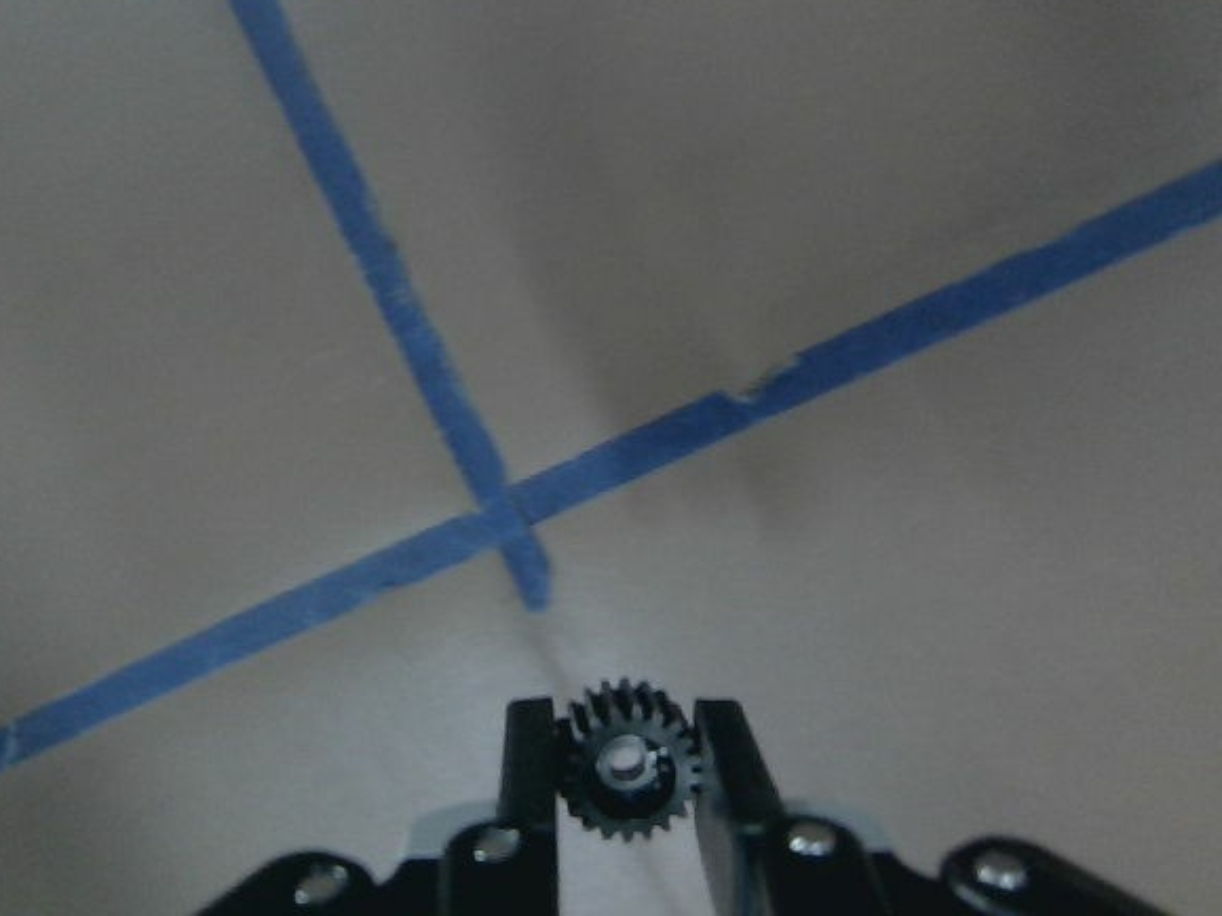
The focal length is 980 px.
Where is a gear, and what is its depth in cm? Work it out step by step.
Pixel: (634, 767)
Opposite edges: (625, 680), (634, 834)
Size in pixels = √((634 − 625)² + (834 − 680)²) = 154 px
Real size ≈ 2.3 cm
Distance from the camera = focal length × real size / size in pixels = 980 × 2.3 / 154 = 14.6 cm
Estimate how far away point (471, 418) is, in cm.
21.5
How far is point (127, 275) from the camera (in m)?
0.222
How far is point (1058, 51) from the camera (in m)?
0.191
